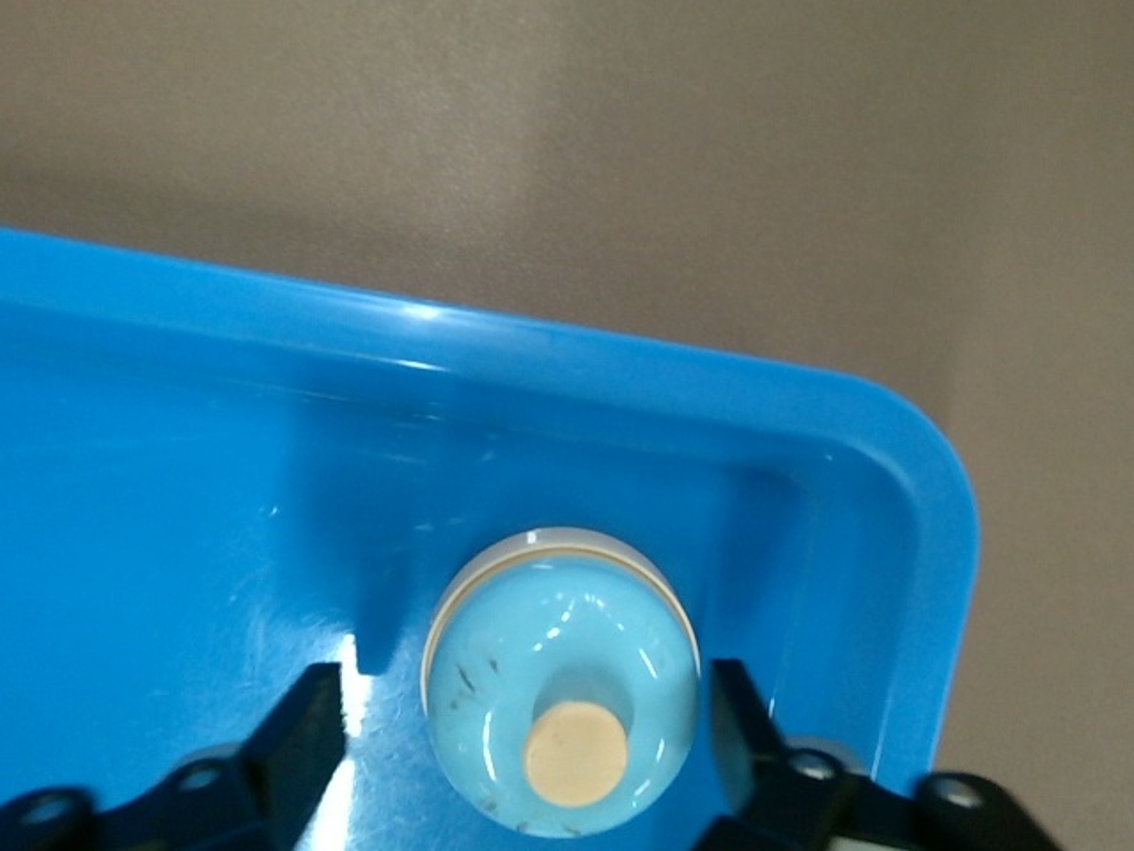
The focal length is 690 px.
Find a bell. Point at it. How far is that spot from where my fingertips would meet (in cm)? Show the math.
Where the fingertips would meet: at (525, 678), depth ~ 16.4 cm
Bell: at (559, 683), depth ~ 13.2 cm
Forward = object depth - fingertip depth = 13.2 - 16.4 = -3.2 cm
Right of the fingertips ~ 0.8 cm
Down from the fingertips ~ -1.0 cm
Distance = sqrt(forward**2 + right**2 + down**2) = sqrt((-3.2)**2 + 0.8**2 + (-1.0)**2) = 3.4 cm
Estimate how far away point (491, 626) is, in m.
0.140
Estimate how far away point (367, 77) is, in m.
0.156
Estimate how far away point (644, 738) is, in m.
0.136
